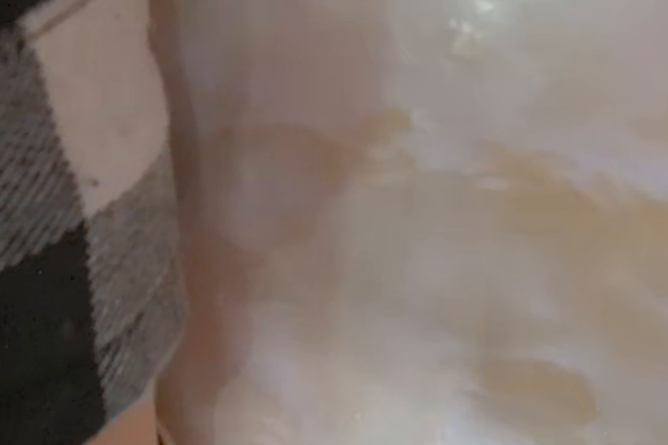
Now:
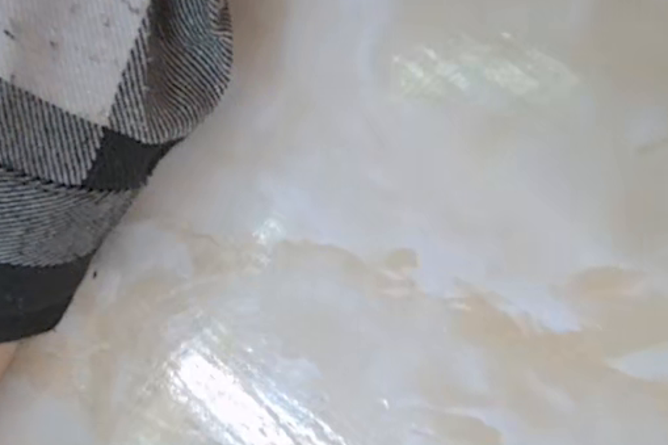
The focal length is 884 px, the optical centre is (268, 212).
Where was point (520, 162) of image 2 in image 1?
out of view
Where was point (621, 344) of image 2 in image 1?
out of view
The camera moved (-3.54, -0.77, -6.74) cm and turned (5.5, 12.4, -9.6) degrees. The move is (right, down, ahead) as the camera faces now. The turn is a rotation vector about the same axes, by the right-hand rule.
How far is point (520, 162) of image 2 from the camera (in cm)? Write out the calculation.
Match in image 1: out of view, so can't triangulate
Depth ~ 17.0 cm
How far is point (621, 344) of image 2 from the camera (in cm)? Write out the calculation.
Match in image 1: out of view, so can't triangulate
Depth ~ 16.7 cm
